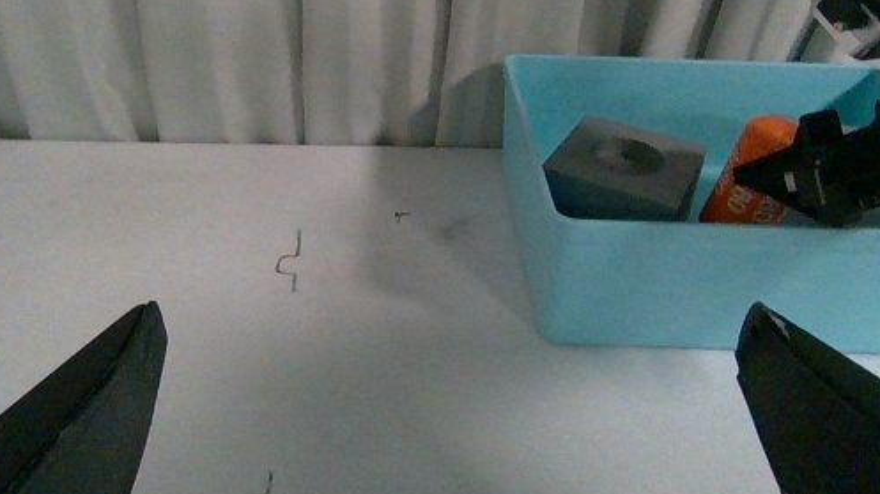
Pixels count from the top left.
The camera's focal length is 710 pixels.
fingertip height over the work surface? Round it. 26 cm.
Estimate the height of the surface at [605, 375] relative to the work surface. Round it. 0 cm.
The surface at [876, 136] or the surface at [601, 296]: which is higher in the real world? The surface at [876, 136].
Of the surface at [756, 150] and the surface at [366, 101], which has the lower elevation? The surface at [366, 101].
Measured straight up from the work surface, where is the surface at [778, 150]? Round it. 12 cm.
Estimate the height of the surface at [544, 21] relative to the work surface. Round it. 13 cm.
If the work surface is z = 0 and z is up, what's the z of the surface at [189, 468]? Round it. 0 cm.
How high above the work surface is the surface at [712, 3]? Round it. 14 cm.
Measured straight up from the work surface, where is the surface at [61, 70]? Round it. 8 cm.
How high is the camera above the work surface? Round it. 34 cm.
